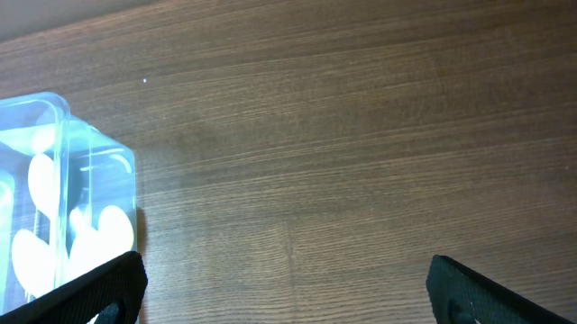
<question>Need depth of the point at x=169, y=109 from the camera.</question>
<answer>The point at x=169, y=109 sits about 30.5 cm away.</answer>
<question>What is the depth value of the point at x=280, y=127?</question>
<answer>It's about 28.5 cm away.</answer>
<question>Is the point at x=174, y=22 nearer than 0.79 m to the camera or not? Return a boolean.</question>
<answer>True</answer>
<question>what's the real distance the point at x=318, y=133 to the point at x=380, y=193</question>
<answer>About 7.9 cm apart.</answer>
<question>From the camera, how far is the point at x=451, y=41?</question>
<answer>The camera is 28.6 cm from the point at x=451, y=41.</answer>
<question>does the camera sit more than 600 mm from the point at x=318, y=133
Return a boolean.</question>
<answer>False</answer>
